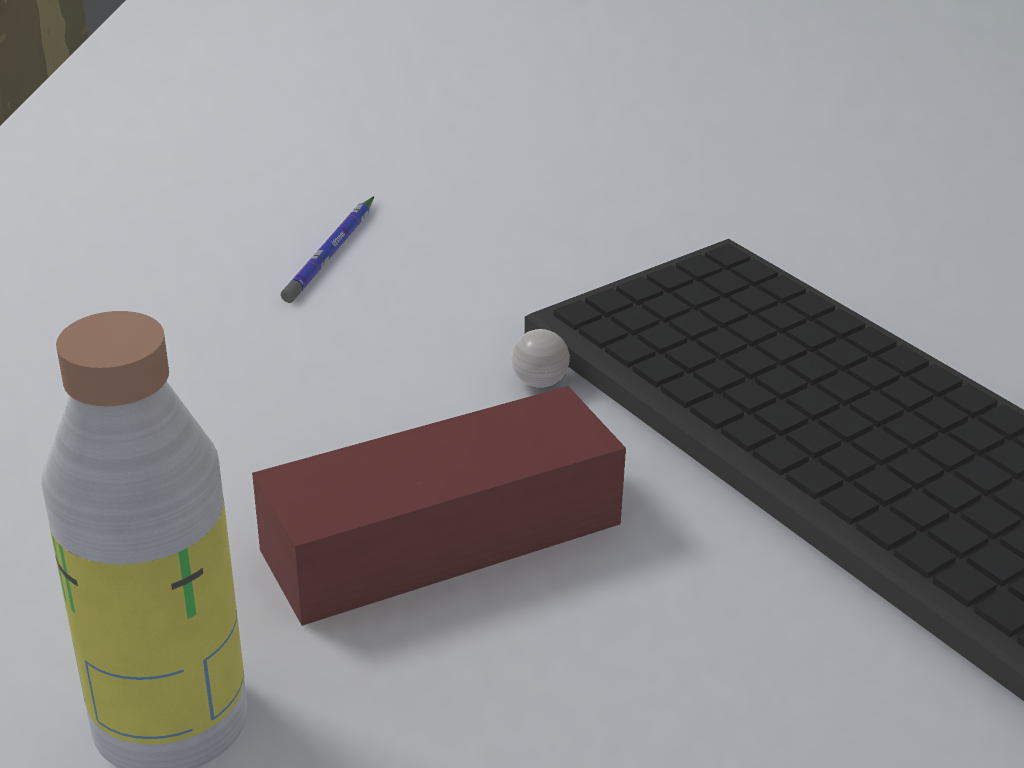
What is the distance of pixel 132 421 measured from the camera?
434 millimetres

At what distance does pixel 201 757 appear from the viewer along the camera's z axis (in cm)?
49.9

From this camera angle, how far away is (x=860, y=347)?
689 mm

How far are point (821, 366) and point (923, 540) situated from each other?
0.120 m

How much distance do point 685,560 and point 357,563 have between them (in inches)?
5.07

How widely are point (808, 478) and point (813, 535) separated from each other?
0.025m

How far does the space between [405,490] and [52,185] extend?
38.2cm

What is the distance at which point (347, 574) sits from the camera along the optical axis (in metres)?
0.554

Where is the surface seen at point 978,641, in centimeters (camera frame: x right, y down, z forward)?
(16.5, 9.1, 53.8)

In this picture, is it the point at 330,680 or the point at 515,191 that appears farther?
the point at 515,191

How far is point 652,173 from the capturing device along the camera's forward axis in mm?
865

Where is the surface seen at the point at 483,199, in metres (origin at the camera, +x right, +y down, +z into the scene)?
(-0.016, -0.101, 0.836)

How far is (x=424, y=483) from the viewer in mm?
566

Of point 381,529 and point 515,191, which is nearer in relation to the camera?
point 381,529

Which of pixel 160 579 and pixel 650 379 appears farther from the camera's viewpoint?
pixel 650 379

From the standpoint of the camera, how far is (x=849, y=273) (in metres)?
0.775

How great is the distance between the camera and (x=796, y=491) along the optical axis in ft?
1.983
